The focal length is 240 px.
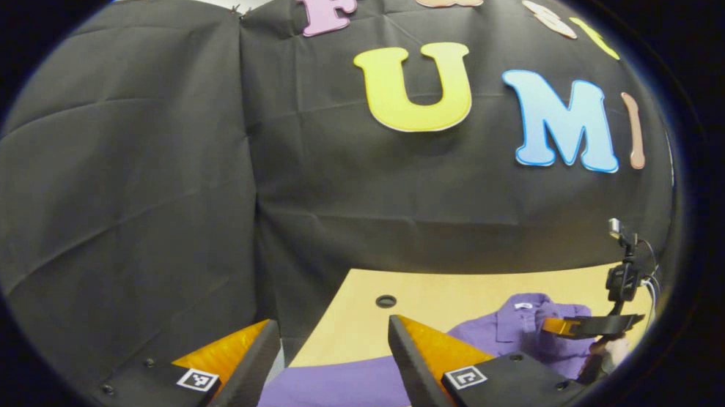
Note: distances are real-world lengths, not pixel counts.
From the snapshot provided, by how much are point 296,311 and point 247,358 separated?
1.127 m

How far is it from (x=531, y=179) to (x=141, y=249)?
119.5 centimetres

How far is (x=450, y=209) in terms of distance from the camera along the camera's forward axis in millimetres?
707

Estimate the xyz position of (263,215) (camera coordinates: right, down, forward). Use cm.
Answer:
(-43.0, 5.7, 95.7)

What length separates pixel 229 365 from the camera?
7.1 centimetres

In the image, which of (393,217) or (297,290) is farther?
(297,290)

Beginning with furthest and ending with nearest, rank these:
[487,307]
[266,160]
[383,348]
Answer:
[266,160] → [487,307] → [383,348]

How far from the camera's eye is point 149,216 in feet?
1.576

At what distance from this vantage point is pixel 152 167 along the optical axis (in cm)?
49.3

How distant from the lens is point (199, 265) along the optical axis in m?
0.649

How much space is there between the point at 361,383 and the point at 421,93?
87.4cm

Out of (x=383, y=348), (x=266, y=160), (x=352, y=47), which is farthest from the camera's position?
(x=266, y=160)

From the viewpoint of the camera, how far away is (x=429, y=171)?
703mm

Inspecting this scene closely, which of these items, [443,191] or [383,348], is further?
[443,191]

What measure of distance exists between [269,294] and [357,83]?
112.4cm

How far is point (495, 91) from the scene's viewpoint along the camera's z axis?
22.19 inches

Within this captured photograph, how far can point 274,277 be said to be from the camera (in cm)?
102.6

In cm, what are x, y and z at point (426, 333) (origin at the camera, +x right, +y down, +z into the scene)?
(4.0, 8.6, 11.5)

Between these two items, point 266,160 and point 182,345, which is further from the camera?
point 266,160

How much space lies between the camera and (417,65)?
24.61 inches

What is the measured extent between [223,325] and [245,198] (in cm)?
62.0

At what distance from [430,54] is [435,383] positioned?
0.849 metres

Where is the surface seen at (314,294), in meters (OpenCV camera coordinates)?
(-0.214, 0.473, 0.980)
